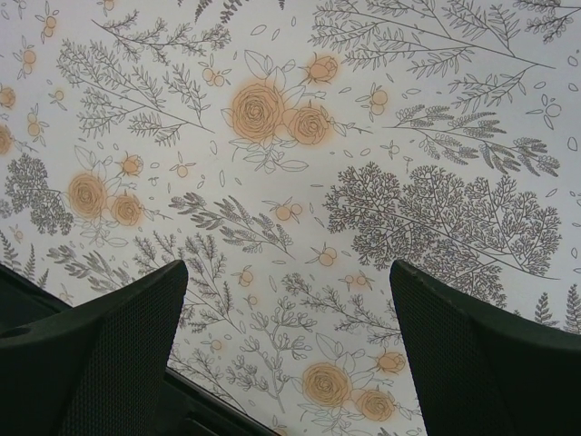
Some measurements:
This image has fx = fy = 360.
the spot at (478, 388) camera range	79mm
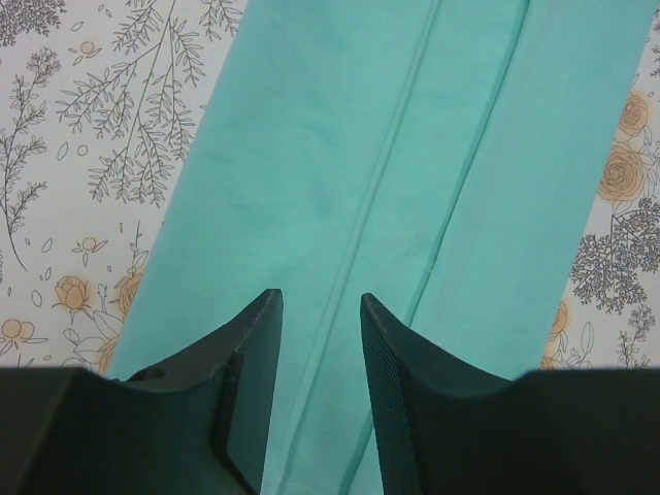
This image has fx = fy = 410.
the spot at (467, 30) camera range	258mm
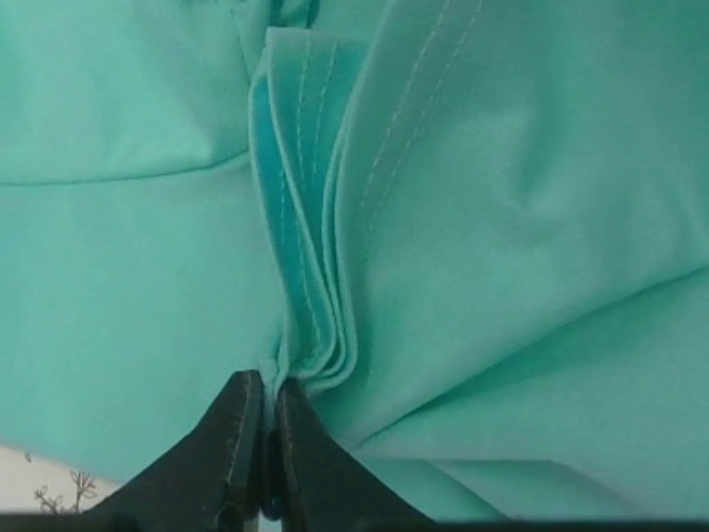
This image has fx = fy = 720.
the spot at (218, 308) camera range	196mm
